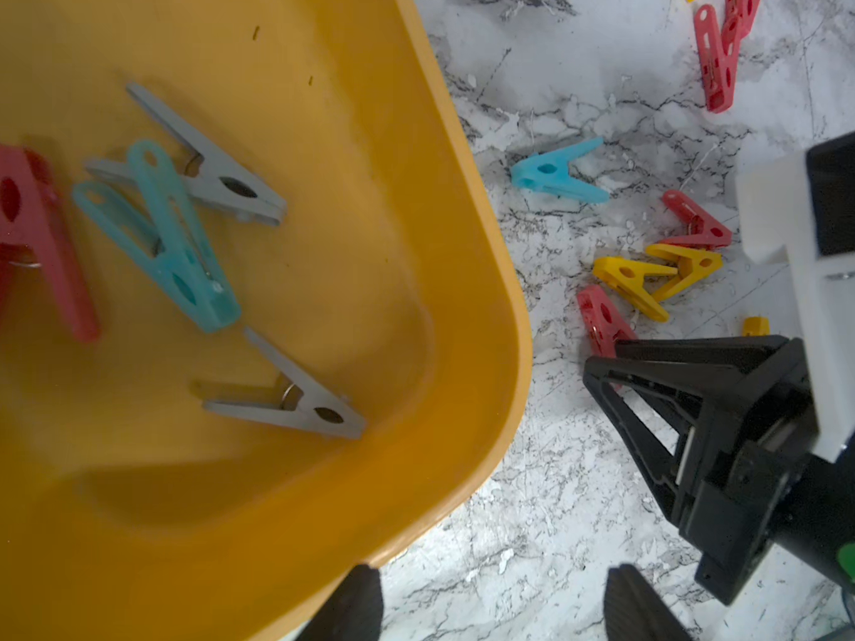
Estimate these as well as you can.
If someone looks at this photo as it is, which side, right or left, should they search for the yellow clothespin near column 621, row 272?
Right.
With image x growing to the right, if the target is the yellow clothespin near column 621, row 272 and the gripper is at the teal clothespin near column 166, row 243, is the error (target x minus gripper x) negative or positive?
Positive.
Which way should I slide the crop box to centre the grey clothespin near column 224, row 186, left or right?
Left.
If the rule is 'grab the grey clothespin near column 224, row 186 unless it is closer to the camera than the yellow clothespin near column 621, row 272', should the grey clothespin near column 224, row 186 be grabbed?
No.
